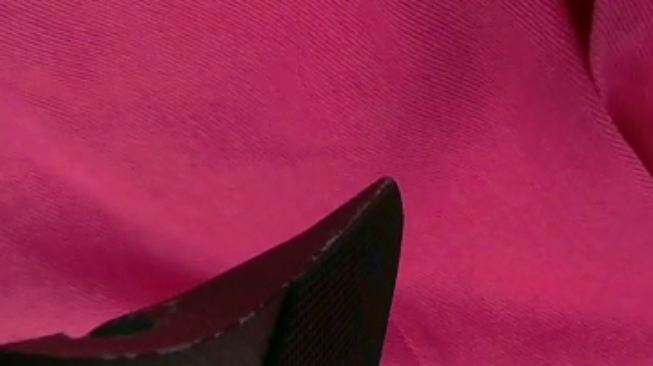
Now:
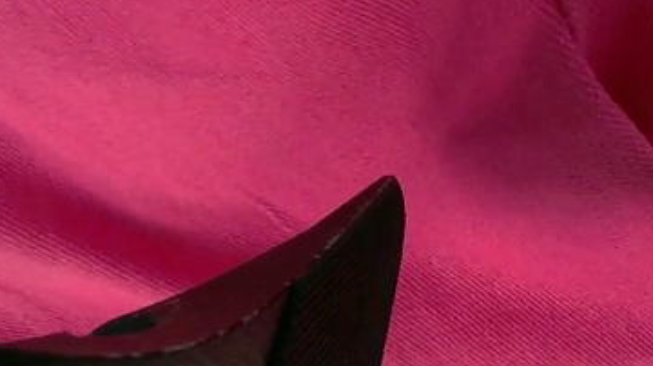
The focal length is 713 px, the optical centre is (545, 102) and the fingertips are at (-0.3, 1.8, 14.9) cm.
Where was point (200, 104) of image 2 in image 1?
[312, 179]
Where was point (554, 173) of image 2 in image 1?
[582, 203]
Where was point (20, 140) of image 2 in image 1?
[145, 232]
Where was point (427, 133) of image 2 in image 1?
[485, 183]
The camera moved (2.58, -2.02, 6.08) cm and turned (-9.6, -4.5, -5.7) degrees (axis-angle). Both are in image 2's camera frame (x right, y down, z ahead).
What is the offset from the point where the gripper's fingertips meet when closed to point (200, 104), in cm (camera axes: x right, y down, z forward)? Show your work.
In image 1: (312, 179)
Lens distortion: small
With the camera's turn undone = (312, 179) rotated by (9.6, 4.5, 5.7) degrees = (372, 39)
Disparity in x = 372 − 200 = 172 px
Pixels from centre = 372 − 545 = -173 px
Depth = (focal length × move right − pixels from centre × move ahead) ÷ disparity = (713 × 2.58 − (-173) × 6.08) ÷ 172 = (1839.54 − (-1051.84)) ÷ 172 = 2891.38 ÷ 172 = 16.8 cm
Right of the camera = (x − centre x) × depth ÷ focal length = (200 − 545) × 16.8 ÷ 713 = -8.1 cm
Down from the camera = (y − centre y) × depth ÷ focal length = (104 − 102) × 16.8 ÷ 713 = 0.0 cm
Offset = (right, down, depth) − fingertips = (-8.1, 0.0, 16.8) − (-0.3, 1.8, 14.9) = (-7.8, -1.8, 1.9) cm
Would closing now pinch that exact spot? no
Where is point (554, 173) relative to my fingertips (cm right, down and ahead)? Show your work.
In image 1: (582, 203)
Lens distortion: small
With the camera's turn undone = (582, 203) rotated by (9.6, 4.5, 5.7) degrees = (634, 89)
Disparity in y = 89 − 173 = -84 px
Pixels from centre = 89 − 102 = -13 px
Depth = (focal length × move down − pixels from centre × move ahead) ÷ disparity = (713 × (-2.02) − (-13) × 6.08) ÷ (-84) = (-1440.26 − (-79.04)) ÷ (-84) = -1361.22 ÷ (-84) = 16.2 cm
Right of the camera = (x − centre x) × depth ÷ focal length = (554 − 545) × 16.2 ÷ 713 = 0.2 cm
Down from the camera = (y − centre y) × depth ÷ focal length = (173 − 102) × 16.2 ÷ 713 = 1.6 cm
Offset = (right, down, depth) − fingertips = (0.2, 1.6, 16.2) − (-0.3, 1.8, 14.9) = (0.5, -0.2, 1.3) cm
Would closing now pinch that exact spot? maybe
